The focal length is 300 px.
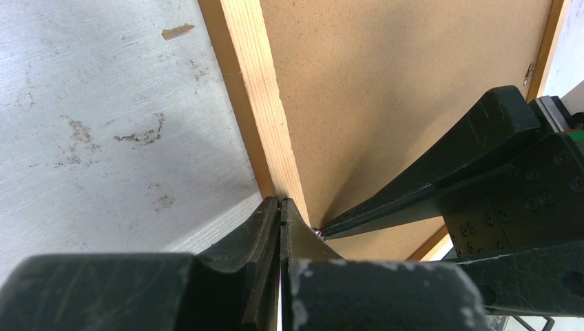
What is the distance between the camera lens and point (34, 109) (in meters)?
0.096

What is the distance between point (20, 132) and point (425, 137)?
231mm

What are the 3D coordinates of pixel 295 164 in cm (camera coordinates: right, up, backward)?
(0.2, 0.2, -14.5)

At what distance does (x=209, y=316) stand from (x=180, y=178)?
9.8cm

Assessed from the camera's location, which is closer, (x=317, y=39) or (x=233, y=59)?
(x=233, y=59)

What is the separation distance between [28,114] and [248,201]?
9.7 centimetres

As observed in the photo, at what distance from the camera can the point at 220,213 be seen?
0.153 metres

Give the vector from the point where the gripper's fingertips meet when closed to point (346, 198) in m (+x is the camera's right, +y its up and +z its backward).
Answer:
(0.042, -0.002, -0.045)

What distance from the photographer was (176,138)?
0.126 metres

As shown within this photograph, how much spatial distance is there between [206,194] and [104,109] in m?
0.057

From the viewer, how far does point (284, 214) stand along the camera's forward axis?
0.393ft

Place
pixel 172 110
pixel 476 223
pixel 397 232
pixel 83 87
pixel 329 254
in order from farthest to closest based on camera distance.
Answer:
pixel 397 232, pixel 476 223, pixel 172 110, pixel 83 87, pixel 329 254

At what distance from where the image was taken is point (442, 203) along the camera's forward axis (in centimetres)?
15.8

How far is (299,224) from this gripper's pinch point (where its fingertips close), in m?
0.046

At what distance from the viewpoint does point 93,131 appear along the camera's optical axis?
0.353 feet

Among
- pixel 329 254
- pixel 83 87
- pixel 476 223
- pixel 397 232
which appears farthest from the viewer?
pixel 397 232

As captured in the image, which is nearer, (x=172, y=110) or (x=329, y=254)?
(x=329, y=254)

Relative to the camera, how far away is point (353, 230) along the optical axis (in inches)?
6.99

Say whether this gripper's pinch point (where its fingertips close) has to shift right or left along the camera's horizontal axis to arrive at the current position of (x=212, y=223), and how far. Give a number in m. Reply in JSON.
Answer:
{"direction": "left", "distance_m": 0.035}

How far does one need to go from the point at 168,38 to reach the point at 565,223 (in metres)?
0.163

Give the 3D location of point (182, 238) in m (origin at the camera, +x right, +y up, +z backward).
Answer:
(-0.053, -0.034, -0.146)

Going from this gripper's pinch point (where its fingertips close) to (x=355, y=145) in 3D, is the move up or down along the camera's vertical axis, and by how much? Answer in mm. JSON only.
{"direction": "up", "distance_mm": 31}

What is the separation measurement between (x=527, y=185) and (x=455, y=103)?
0.427ft

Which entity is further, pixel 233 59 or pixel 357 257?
pixel 357 257

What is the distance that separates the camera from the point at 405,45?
0.177m

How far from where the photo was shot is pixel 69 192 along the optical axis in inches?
4.33

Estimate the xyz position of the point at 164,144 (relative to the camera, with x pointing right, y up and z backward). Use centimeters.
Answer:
(-5.3, 1.0, -12.4)
